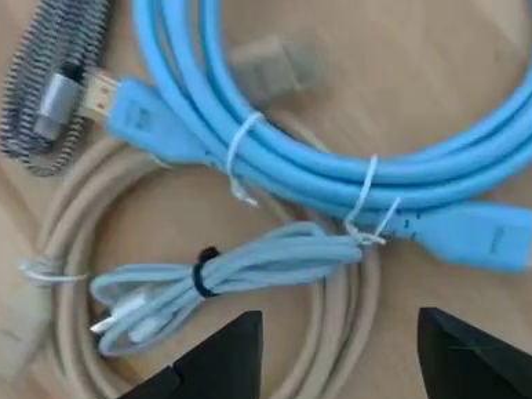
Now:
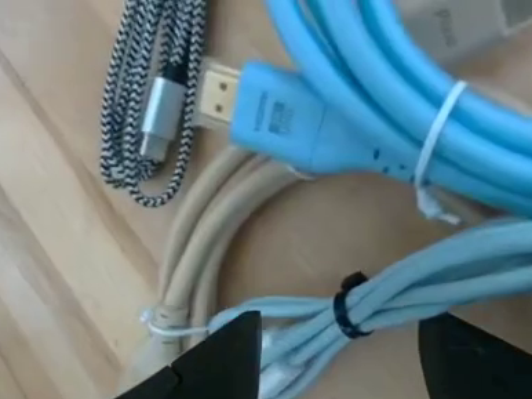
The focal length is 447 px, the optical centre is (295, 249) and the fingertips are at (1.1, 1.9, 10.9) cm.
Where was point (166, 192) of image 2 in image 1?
[54, 165]
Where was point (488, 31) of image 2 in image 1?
[287, 84]
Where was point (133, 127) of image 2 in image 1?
[30, 109]
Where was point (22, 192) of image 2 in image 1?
out of view
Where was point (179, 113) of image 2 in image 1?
[72, 104]
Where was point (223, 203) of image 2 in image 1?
[100, 180]
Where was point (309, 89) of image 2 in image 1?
[165, 103]
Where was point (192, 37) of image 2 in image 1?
[89, 47]
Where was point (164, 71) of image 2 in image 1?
[63, 69]
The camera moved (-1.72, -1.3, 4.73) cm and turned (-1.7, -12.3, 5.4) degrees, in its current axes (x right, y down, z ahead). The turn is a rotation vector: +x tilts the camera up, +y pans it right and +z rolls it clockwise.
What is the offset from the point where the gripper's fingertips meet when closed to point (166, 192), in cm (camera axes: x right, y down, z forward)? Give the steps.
In image 1: (54, 165)
Lens distortion: small, but the shift is too small to rely on once the turn is undone
Depth by eye ~ 14.7 cm
Right of the camera = (x - centre x) * depth / focal length = (166 - 295) * 14.7 / 447 = -4.2 cm
Down from the camera = (y - centre y) * depth / focal length = (192 - 249) * 14.7 / 447 = -1.9 cm
From the fingertips = (right, down, depth) - fingertips = (-4.2, -1.9, 14.7) - (1.1, 1.9, 10.9) = (-5.3, -3.8, 3.8) cm
Between the fingers? no
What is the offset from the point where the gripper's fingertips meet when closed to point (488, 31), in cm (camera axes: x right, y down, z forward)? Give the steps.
In image 1: (287, 84)
Lens distortion: small
Without the rotation = (287, 84) rotated by (1.7, 12.3, -5.4) degrees = (368, 63)
Parallax in x = 368 - 488 = -120 px
Pixels from centre = 368 - 295 = 73 px
Depth = (focal length * move right - pixels from centre * move ahead) / parallax = (447 * (-1.72) - 73 * 4.73) / (-120) = (-768.84 - 345.29) / (-120) = -1114.13 / (-120) = 9.3 cm
Right of the camera = (x - centre x) * depth / focal length = (488 - 295) * 9.3 / 447 = 4.0 cm
Down from the camera = (y - centre y) * depth / focal length = (31 - 249) * 9.3 / 447 = -4.5 cm
From the fingertips = (right, down, depth) - fingertips = (4.0, -4.5, 9.3) - (1.1, 1.9, 10.9) = (2.9, -6.4, -1.6) cm
Between the fingers? no
